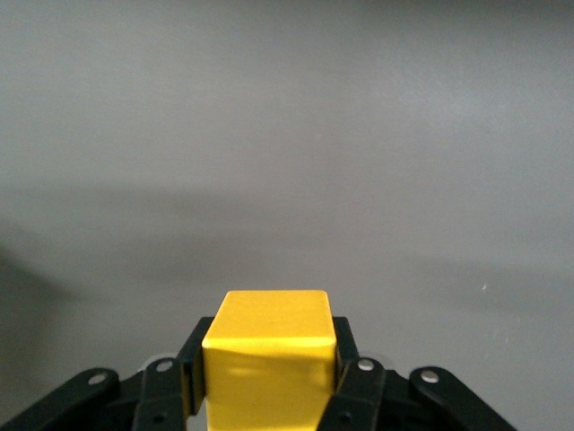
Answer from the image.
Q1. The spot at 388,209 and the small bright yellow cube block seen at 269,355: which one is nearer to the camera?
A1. the small bright yellow cube block seen at 269,355

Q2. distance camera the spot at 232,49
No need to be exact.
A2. approximately 39 centimeters

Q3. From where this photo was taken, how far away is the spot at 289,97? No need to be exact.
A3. approximately 40 centimeters

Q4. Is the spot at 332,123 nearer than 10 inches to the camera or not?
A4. no

